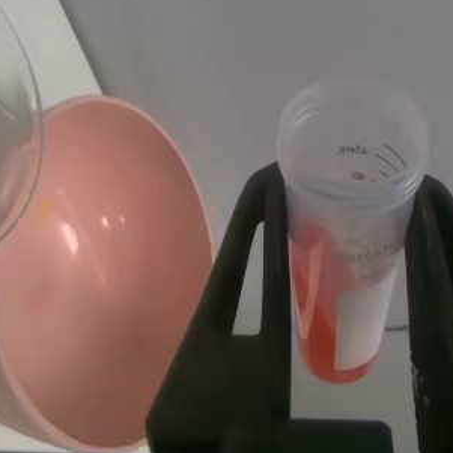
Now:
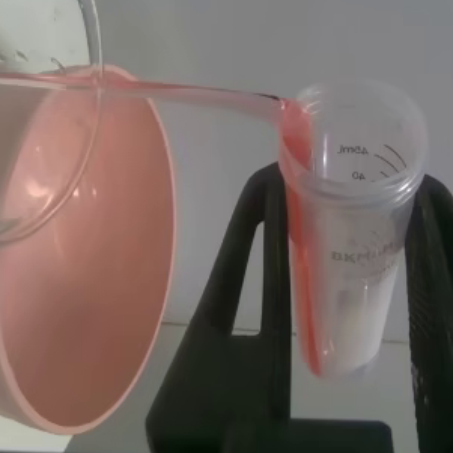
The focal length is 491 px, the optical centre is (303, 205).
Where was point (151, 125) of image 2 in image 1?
[162, 147]
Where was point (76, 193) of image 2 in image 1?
[107, 225]
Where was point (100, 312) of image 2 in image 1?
[149, 334]
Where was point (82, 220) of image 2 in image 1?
[118, 249]
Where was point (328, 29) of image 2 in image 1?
[322, 12]
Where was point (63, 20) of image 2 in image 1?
[79, 68]
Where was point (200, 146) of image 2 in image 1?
[230, 159]
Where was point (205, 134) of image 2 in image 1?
[231, 146]
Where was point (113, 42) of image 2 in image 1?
[128, 78]
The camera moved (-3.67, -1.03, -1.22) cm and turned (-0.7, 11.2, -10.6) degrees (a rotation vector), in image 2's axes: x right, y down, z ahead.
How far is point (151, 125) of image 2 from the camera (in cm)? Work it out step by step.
Same point in image 1: (162, 147)
Lens distortion: small
Corrected for the turn = (162, 147) rotated by (0.7, -11.2, 10.6) degrees = (66, 100)
Disparity in x = 66 − 151 = -85 px
Pixels from centre = 66 − 303 = -237 px
Depth = (focal length × move right − pixels from centre × move ahead) ÷ disparity = (491 × (-3.67) − (-237) × (-1.22)) ÷ (-85) = (-1801.97 − 289.14) ÷ (-85) = -2091.11 ÷ (-85) = 24.6 cm
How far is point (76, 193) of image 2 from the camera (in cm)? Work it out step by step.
Same point in image 1: (107, 225)
Lens distortion: small
Corrected for the turn = (107, 225) rotated by (0.7, -11.2, 10.6) degrees = (-15, 171)
Disparity in x = -15 − 76 = -91 px
Pixels from centre = -15 − 303 = -318 px
Depth = (focal length × move right − pixels from centre × move ahead) ÷ disparity = (491 × (-3.67) − (-318) × (-1.22)) ÷ (-91) = (-1801.97 − 387.96) ÷ (-91) = -2189.93 ÷ (-91) = 24.1 cm
